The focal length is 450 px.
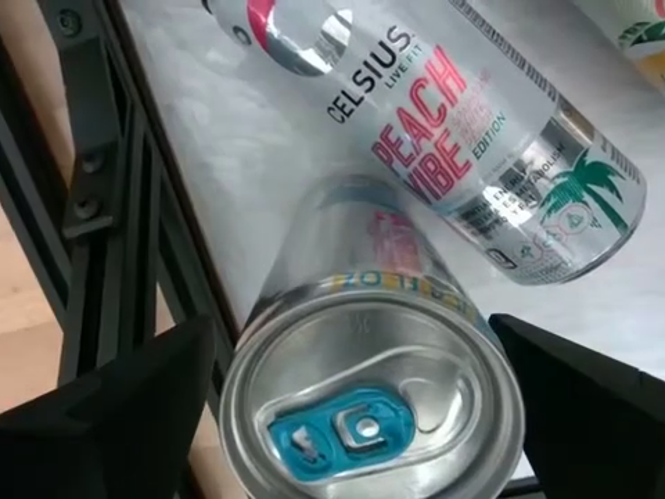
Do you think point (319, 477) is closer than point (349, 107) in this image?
Yes

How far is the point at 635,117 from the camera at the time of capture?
187mm

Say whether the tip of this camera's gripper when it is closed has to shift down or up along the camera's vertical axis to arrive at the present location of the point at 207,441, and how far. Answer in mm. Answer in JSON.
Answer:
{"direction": "down", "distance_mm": 83}

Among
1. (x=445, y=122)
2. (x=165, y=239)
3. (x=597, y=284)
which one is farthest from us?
(x=597, y=284)

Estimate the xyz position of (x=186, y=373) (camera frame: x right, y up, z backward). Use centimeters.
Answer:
(-2.9, -2.4, -8.6)

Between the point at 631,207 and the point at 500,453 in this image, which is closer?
the point at 500,453

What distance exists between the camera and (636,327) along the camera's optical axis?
21.7 centimetres

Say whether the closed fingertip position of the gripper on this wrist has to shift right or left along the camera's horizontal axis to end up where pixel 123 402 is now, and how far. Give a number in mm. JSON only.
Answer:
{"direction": "left", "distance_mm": 34}

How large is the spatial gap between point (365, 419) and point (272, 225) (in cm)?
13.8

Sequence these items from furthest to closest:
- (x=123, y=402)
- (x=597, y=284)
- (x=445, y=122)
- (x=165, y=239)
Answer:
(x=597, y=284)
(x=165, y=239)
(x=445, y=122)
(x=123, y=402)

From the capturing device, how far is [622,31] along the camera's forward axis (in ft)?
0.500

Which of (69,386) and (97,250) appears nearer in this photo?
(69,386)

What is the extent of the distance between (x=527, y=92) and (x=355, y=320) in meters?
0.101

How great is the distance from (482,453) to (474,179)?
87 mm

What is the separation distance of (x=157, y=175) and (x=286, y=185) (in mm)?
55

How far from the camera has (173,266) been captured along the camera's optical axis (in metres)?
0.190

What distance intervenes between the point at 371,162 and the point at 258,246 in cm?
6.4

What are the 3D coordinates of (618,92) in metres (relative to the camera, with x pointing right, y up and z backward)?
(0.113, 0.063, -0.185)

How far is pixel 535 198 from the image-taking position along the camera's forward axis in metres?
0.142

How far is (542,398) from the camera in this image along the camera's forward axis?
0.086 metres

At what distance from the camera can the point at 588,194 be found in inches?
5.61

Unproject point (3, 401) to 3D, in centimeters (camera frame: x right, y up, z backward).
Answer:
(-17.9, -8.2, -23.0)

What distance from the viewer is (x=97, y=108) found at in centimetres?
15.2

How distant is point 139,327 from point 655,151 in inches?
8.32

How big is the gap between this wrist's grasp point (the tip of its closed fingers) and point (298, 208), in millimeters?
99

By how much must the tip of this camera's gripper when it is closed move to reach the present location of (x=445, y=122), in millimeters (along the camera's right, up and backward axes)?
(30, 58, -25)

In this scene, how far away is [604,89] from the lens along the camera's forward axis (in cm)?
18.5
